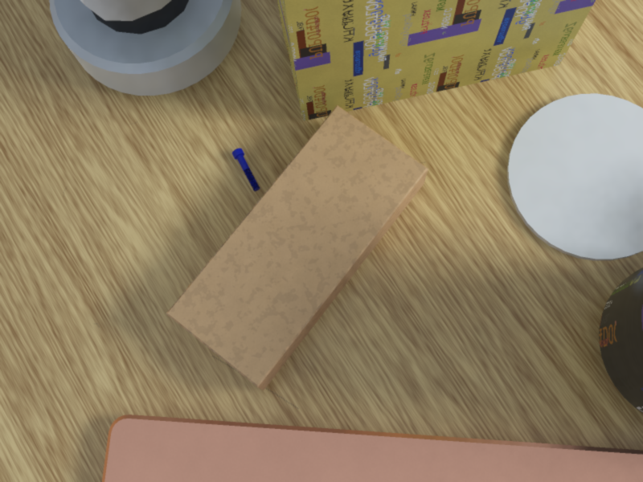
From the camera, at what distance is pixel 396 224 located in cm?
41.1

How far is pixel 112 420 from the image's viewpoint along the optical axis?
0.392 m

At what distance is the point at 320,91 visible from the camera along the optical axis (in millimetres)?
397

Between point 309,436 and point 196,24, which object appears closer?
point 309,436

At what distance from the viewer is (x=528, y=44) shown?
39.6 cm

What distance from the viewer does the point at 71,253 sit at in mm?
415

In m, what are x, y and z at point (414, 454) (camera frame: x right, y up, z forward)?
(0.045, -0.105, 0.370)

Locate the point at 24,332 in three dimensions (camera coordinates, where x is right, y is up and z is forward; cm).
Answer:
(-15.9, -4.9, 40.5)

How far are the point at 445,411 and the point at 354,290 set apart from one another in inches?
3.08

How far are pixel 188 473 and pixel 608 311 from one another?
0.736 ft

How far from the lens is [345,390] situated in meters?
0.390

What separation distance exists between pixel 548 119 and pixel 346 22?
5.68 inches

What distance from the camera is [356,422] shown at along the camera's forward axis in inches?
15.20

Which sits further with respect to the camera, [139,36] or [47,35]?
[47,35]

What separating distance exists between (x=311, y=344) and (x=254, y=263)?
0.177 feet

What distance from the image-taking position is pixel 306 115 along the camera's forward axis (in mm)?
421
